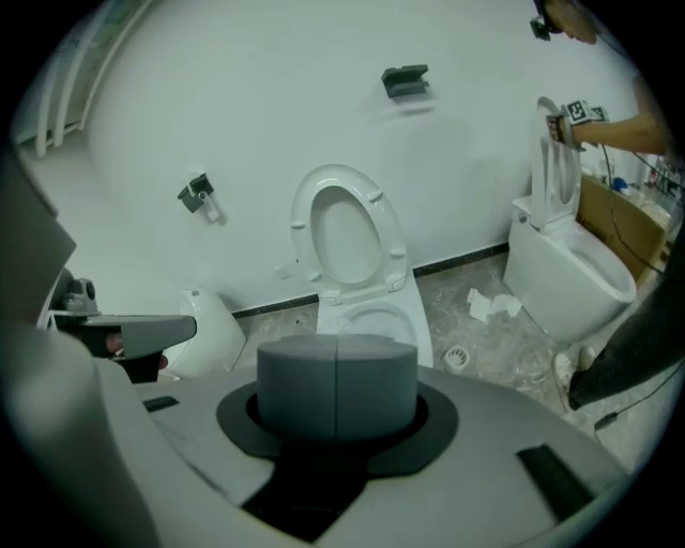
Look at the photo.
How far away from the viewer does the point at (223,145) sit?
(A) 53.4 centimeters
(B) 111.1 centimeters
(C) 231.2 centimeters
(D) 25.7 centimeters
A
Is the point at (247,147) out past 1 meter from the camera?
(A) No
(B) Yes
A
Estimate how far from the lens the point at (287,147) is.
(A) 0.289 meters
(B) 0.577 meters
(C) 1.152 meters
B
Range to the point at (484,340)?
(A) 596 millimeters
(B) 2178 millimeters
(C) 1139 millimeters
A
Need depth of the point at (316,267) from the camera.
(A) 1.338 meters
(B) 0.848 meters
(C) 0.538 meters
C
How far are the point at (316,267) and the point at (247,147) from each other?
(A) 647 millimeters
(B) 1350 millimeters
A
